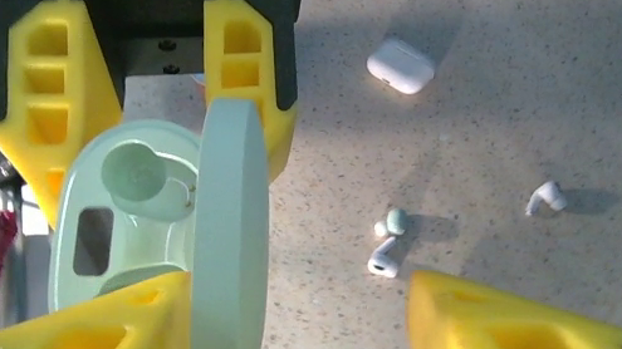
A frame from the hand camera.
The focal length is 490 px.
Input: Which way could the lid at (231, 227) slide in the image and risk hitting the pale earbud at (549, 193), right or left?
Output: right
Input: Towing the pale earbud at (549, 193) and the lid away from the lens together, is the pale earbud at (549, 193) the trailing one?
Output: no
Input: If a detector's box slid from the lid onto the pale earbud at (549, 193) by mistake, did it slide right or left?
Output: right
